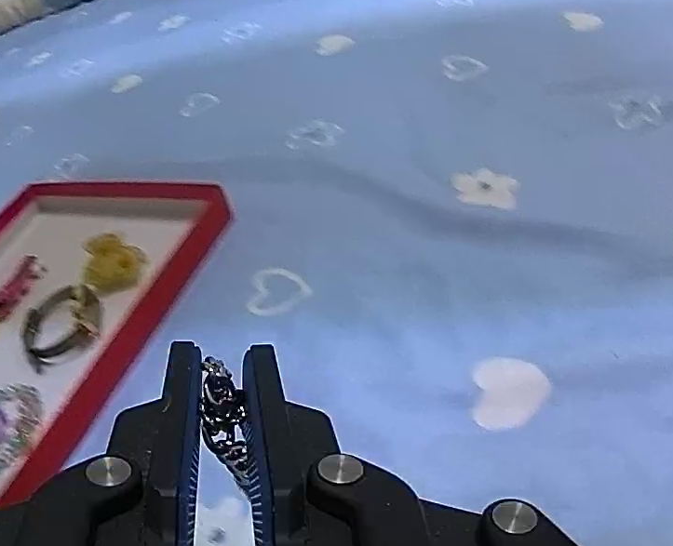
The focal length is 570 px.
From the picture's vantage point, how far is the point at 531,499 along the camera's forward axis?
214 mm

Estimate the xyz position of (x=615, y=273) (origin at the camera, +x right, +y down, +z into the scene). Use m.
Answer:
(0.150, 0.004, 0.281)

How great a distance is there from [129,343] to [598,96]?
365 mm

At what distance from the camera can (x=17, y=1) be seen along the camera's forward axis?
0.91 meters

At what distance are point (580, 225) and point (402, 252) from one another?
0.349 feet

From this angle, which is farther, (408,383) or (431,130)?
(431,130)

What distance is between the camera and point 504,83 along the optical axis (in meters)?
0.42

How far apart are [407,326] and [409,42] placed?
1.034 feet

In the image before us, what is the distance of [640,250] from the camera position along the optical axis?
28.5 cm

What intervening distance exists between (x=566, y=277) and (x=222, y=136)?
305mm

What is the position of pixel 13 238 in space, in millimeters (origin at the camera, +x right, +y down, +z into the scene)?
(-275, -26, 437)

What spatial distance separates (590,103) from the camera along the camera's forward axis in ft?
1.25

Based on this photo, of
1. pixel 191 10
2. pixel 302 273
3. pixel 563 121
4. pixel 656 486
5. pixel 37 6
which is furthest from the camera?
pixel 37 6

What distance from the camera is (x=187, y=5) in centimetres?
72.7

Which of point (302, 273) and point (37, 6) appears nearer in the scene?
point (302, 273)

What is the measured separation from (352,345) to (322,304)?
3.5 centimetres

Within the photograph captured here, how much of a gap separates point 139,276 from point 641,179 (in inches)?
13.13

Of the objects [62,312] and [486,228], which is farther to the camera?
[62,312]

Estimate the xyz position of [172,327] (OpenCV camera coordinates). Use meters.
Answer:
(-0.096, 0.033, 0.328)

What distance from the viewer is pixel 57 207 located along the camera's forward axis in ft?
1.49

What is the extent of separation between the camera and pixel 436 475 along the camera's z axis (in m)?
0.23

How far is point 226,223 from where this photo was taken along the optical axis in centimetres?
38.5

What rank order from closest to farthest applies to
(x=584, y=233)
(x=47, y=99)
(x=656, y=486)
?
1. (x=656, y=486)
2. (x=584, y=233)
3. (x=47, y=99)
